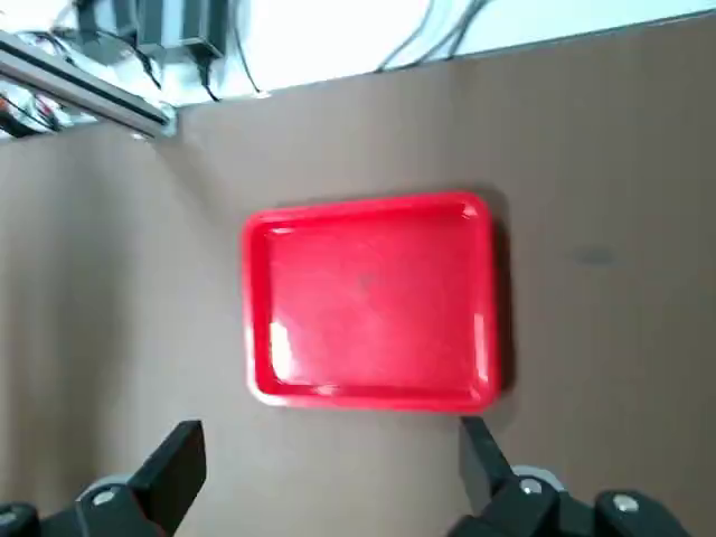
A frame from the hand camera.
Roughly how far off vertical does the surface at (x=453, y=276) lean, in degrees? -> 89
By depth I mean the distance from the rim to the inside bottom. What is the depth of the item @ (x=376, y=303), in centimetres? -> 3.1
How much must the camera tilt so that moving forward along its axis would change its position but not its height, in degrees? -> 73
